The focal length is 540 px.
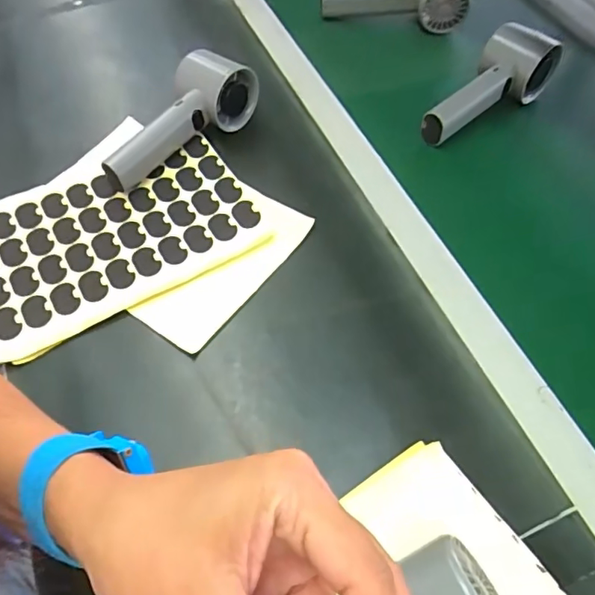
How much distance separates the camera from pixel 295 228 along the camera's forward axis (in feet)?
1.440

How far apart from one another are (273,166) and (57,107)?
0.231 m

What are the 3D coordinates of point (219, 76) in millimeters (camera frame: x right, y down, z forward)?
(-69, -194, 478)

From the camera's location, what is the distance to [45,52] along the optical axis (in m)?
0.611

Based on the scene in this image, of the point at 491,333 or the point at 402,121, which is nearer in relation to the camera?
the point at 491,333

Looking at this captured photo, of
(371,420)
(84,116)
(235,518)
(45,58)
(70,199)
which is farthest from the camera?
(45,58)

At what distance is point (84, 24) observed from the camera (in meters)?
0.643

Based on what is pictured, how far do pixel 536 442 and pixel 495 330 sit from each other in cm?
8.4

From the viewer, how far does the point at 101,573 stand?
0.164 m

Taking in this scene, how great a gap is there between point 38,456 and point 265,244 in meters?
0.252

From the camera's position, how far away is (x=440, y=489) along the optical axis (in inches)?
12.49

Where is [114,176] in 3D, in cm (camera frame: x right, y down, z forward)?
(-15.2, -10.1, 44.8)

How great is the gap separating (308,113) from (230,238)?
16.4 cm

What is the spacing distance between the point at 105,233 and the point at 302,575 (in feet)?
1.099

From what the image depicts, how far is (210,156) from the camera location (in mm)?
482

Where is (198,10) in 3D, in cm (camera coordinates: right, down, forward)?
(-11.4, -32.9, 62.7)

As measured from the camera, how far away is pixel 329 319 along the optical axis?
1.315ft

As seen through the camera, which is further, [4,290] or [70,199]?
[70,199]

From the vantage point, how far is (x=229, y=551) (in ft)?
0.532

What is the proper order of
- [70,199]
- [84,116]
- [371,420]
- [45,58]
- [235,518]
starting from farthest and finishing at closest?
1. [45,58]
2. [84,116]
3. [70,199]
4. [371,420]
5. [235,518]

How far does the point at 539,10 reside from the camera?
2.193 feet

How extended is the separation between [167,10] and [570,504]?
2.079 feet

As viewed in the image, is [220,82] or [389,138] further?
[389,138]
